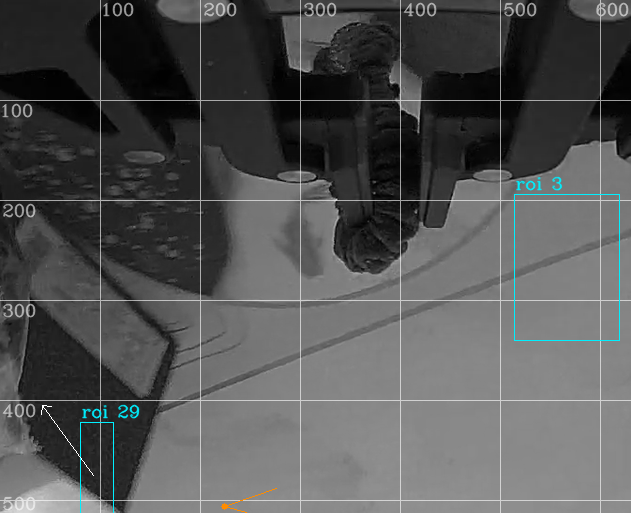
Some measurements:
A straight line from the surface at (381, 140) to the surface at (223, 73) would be 6 cm long.
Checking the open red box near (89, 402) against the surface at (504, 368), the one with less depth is the open red box near (89, 402).
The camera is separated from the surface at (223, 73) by 8 cm.
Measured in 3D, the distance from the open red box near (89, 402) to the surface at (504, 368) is 20 cm.
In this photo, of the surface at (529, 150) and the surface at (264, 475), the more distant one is the surface at (264, 475).
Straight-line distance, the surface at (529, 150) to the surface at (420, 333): 25 cm.
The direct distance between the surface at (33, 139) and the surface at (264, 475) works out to 25 cm.
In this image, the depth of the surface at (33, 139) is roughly 29 cm.
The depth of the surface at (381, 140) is 13 cm.
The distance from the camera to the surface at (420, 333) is 33 cm.
